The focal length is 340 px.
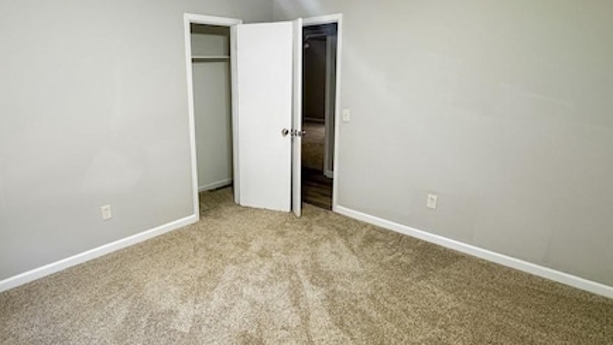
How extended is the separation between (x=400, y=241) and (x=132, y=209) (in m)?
2.38

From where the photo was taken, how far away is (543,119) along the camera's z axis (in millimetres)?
2613

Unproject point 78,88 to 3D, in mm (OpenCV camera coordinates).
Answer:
(-1709, -626, 2297)

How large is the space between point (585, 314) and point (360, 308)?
1356mm

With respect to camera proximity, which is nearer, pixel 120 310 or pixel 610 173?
pixel 120 310

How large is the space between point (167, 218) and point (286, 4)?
2579mm

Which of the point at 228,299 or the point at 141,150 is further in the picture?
the point at 141,150

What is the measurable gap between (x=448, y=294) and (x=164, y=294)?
193 centimetres

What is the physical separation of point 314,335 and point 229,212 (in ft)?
6.16

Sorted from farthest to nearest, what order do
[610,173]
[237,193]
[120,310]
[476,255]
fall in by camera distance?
[237,193] > [476,255] > [610,173] > [120,310]

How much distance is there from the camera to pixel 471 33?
2723 mm

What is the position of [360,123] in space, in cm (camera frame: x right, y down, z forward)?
(49, -48, 341)

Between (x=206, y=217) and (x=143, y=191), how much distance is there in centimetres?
80

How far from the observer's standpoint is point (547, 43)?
2486 millimetres

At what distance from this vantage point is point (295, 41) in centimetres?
329

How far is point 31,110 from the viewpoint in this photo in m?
2.09

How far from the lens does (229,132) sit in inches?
171

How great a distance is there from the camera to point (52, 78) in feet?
7.05

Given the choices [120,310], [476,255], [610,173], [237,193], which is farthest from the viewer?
[237,193]

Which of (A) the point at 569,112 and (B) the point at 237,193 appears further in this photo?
(B) the point at 237,193

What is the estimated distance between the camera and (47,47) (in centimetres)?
209

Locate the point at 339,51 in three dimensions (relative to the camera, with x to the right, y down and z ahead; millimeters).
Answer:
(290, -1176, 3353)

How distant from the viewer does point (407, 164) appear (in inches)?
128
